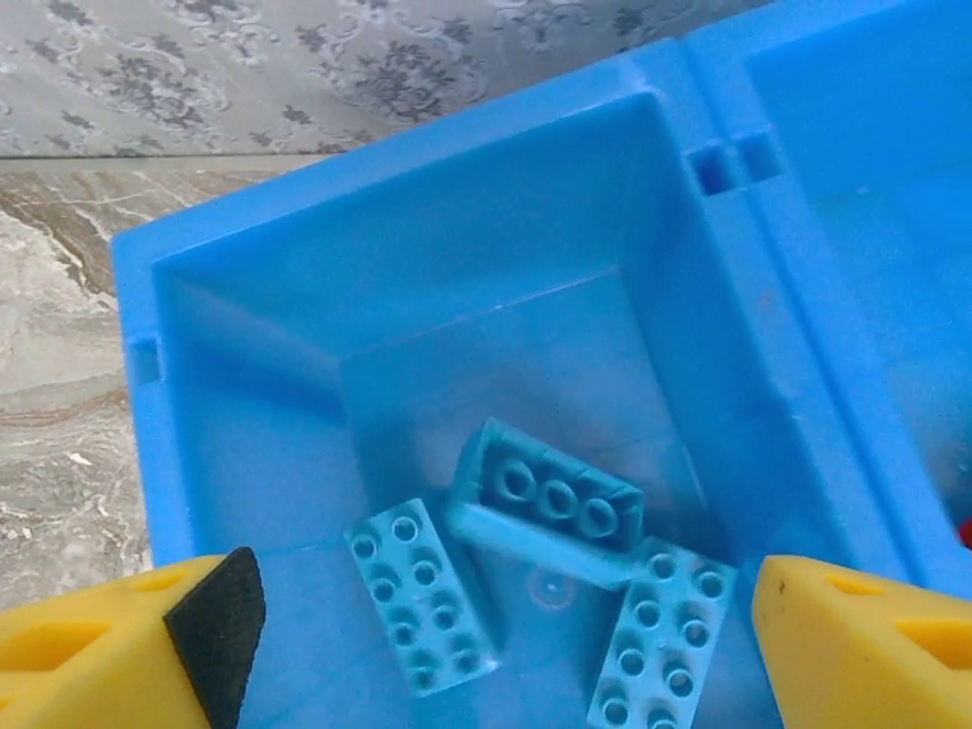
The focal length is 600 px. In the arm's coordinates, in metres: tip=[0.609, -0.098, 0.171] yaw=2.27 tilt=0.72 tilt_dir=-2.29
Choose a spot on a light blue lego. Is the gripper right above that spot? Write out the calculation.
Light blue lego: pixel (422, 588)
Where the gripper would land: (543, 557)
Offset right in the image ≈ -0.042 m
Offset up in the image ≈ -0.011 m
Image right, in the arm's axes = (cos(yaw), sin(yaw)) = (cos(2.27), sin(2.27)) = (-0.644, 0.765)
Image up, in the arm's axes = (-sin(yaw), cos(yaw)) = (-0.765, -0.644)
Move = offset right · image right + offset up · image up = -0.042 · (-0.644, 0.765) + (-0.011) · (-0.765, -0.644) = (0.035, -0.025) m
Target = tip + move = (0.609, -0.098) + (0.035, -0.025) = (0.644, -0.123) m
Distance to move = √(0.035² + (-0.025)²) = 0.043 m
Lined up (within 0.02 m)? 0.043 ≥ 0.02, so no
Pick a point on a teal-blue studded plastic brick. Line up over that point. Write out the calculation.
Teal-blue studded plastic brick: pixel (532, 501)
Where the gripper would land: (543, 557)
Offset right in the image ≈ -0.002 m
Offset up in the image ≈ 0.018 m
Image right, in the arm's axes = (cos(yaw), sin(yaw)) = (cos(2.27), sin(2.27)) = (-0.644, 0.765)
Image up, in the arm's axes = (-sin(yaw), cos(yaw)) = (-0.765, -0.644)
Move = offset right · image right + offset up · image up = -0.002 · (-0.644, 0.765) + 0.018 · (-0.765, -0.644) = (-0.012, -0.013) m
Target = tip + move = (0.609, -0.098) + (-0.012, -0.013) = (0.597, -0.111) m
Distance to move = √((-0.012)² + (-0.013)²) = 0.018 m
Lined up before the move (within 0.02 m)? 0.018 < 0.02, so yes
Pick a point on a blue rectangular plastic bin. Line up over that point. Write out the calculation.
Blue rectangular plastic bin: pixel (855, 90)
Where the gripper would land: (543, 557)
Offset right in the image ≈ 0.091 m
Offset up in the image ≈ 0.124 m
Image right, in the arm's axes = (cos(yaw), sin(yaw)) = (cos(2.27), sin(2.27)) = (-0.644, 0.765)
Image up, in the arm's axes = (-sin(yaw), cos(yaw)) = (-0.765, -0.644)
Move = offset right · image right + offset up · image up = 0.091 · (-0.644, 0.765) + 0.124 · (-0.765, -0.644) = (-0.153, -0.010) m
Target = tip + move = (0.609, -0.098) + (-0.153, -0.010) = (0.456, -0.108) m
Distance to move = √((-0.153)² + (-0.010)²) = 0.153 m
Lined up before the move (within 0.02 m)? 0.153 ≥ 0.02, so no
